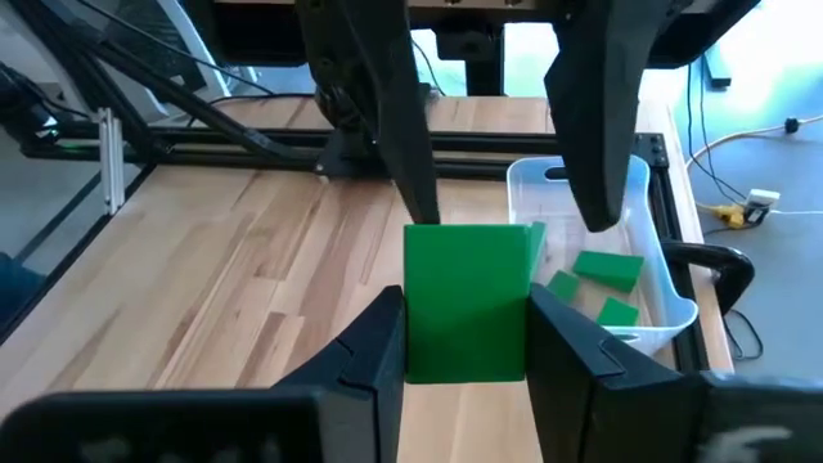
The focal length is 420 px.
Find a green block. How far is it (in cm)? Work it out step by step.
Pixel: (466, 302)
Edges: (474, 225), (477, 382)
Size in pixels = sqrt((477 - 474)^2 + (382 - 225)^2) = 157 px
Actual size ≈ 3.7 cm
Distance from the camera = focal length * actual size / size in pixels = 420 * 3.7 / 157 = 9.9 cm
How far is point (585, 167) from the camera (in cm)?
11.5
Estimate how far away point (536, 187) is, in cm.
46.6
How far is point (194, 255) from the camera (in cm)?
53.3
